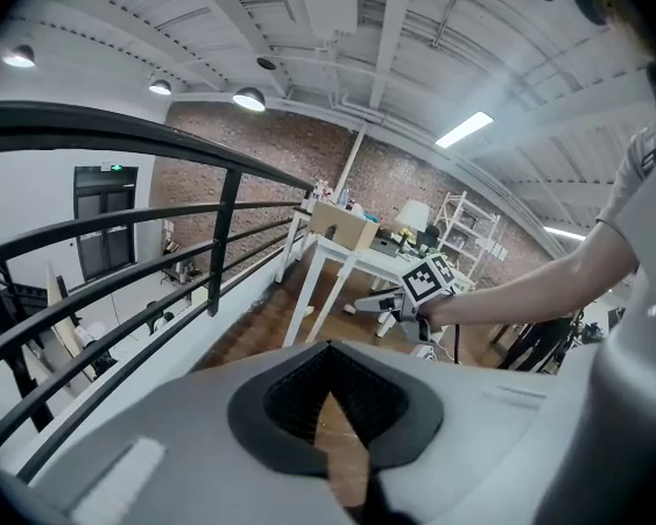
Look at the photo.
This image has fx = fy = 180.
What's the camera depth reading for the spot at pixel (x=424, y=140)? Measure in feet. Return JSON.
Answer:
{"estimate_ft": 8.9}
From where the camera stands, is the spot at pixel (x=375, y=116) or the spot at pixel (x=289, y=257) closer? Return JSON.
Answer:
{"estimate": "spot at pixel (x=289, y=257)"}
Estimate the true distance between the spot at pixel (x=261, y=293) and the spot at pixel (x=212, y=233). Measure in feet. Return JSON.
Answer:
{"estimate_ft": 12.1}
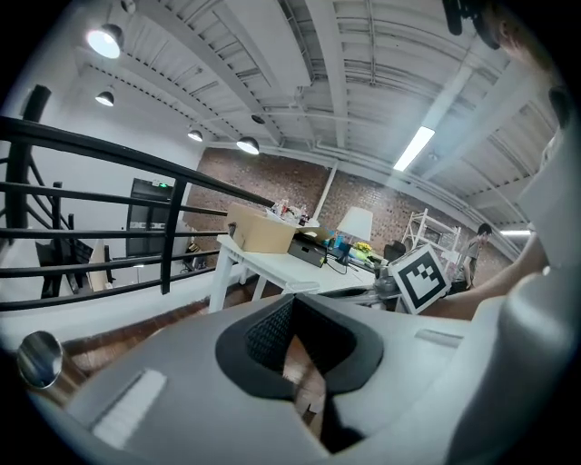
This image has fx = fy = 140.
What's the camera depth reading for the spot at pixel (x=327, y=111)? Measure in feet. Return JSON.
Answer:
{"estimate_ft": 6.9}
From where the camera stands, is the spot at pixel (x=247, y=162) or the spot at pixel (x=330, y=167) closer? Return JSON.
Answer:
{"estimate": "spot at pixel (x=330, y=167)"}
Estimate the true distance between the spot at pixel (x=241, y=173) and the spot at pixel (x=330, y=167). Measure in feet. Return JSON.
Answer:
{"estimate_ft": 9.6}
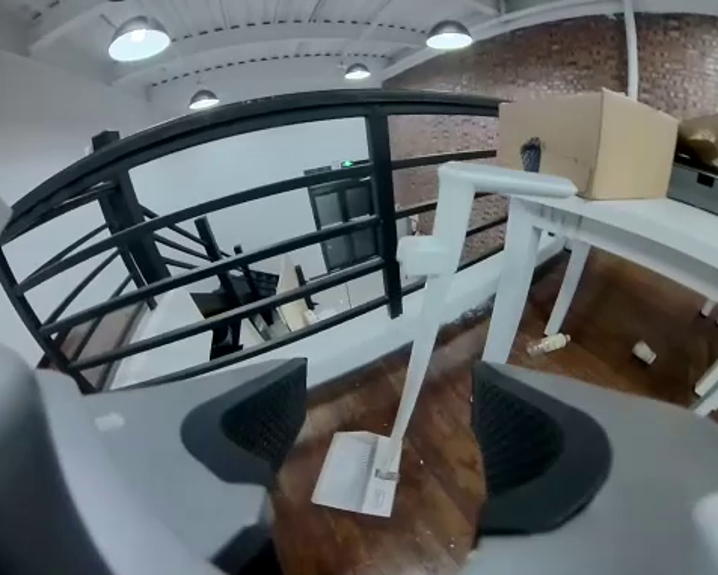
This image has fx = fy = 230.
What's the camera depth reading for the spot at pixel (x=527, y=337)? Measure in feet. Return JSON.
Answer:
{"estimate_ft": 3.0}
From where the camera stands, is the spot at pixel (x=337, y=266) or the spot at pixel (x=377, y=396) closer? Return JSON.
Answer:
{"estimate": "spot at pixel (x=377, y=396)"}
Estimate the true distance between the spot at pixel (x=377, y=396) and the spot at pixel (x=337, y=43). Measure in feet. Return JSON.
Answer:
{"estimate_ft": 19.6}
